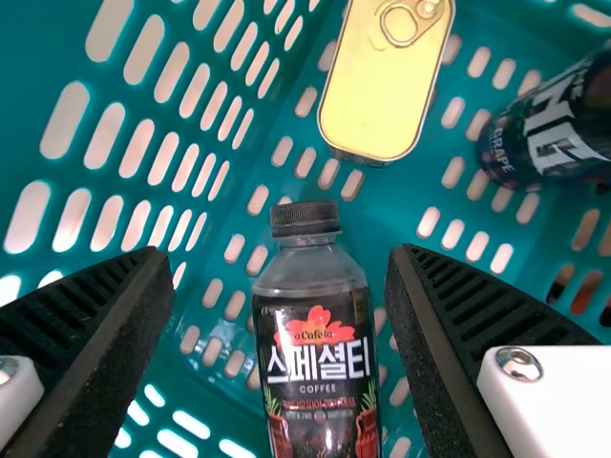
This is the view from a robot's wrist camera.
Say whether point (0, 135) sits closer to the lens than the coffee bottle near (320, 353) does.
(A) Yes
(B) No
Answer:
A
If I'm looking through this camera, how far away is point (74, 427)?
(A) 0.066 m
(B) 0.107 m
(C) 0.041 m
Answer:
A
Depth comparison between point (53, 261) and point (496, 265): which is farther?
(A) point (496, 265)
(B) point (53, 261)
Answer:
A
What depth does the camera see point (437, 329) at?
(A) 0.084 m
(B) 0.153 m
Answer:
A
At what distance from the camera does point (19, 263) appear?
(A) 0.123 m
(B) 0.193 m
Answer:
A
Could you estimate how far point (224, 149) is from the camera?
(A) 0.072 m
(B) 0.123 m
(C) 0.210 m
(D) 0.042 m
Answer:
C
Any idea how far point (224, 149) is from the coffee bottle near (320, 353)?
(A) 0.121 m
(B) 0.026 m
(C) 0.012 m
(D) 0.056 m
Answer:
A
